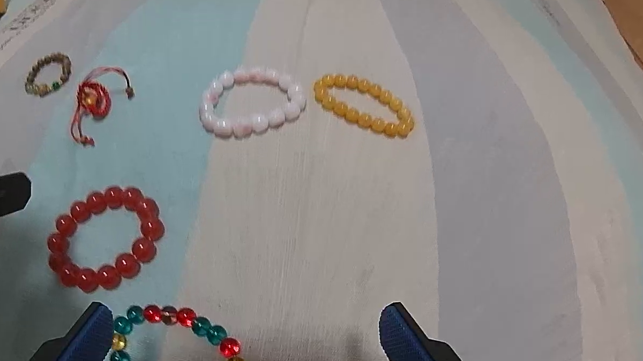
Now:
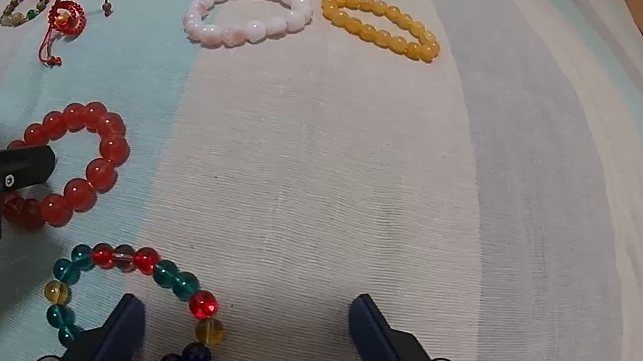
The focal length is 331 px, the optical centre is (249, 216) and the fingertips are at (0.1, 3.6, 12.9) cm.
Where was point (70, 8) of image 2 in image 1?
[97, 90]
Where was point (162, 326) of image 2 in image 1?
out of view
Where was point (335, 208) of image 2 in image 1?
[323, 274]
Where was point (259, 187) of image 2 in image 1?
[266, 259]
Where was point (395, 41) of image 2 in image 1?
[375, 123]
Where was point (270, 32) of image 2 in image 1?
[272, 123]
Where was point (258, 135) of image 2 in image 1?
[264, 217]
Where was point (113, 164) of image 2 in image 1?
[153, 241]
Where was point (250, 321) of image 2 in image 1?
[263, 357]
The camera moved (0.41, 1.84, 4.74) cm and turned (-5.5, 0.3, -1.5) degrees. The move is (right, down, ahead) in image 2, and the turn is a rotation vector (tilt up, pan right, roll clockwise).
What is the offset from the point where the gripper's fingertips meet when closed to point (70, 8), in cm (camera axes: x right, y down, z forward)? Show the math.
Same point in image 1: (97, 90)
Lens distortion: too large to triangulate
Depth ≈ 17.1 cm
Right of the camera ≈ -12.4 cm
Down from the camera ≈ -14.5 cm
Offset = (right, down, depth) − fingertips = (-12.4, -14.5, 17.1) − (0.1, 3.6, 12.9) = (-12.5, -18.1, 4.2) cm
Between the fingers? no
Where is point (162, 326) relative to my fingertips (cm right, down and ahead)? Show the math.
Same point in image 1: out of view, so can't triangulate
Depth ≈ 11.3 cm
Right of the camera ≈ -3.2 cm
Down from the camera ≈ 4.0 cm
Offset = (right, down, depth) − fingertips = (-3.2, 4.0, 11.3) − (0.1, 3.6, 12.9) = (-3.3, 0.4, -1.6) cm
Between the fingers? maybe
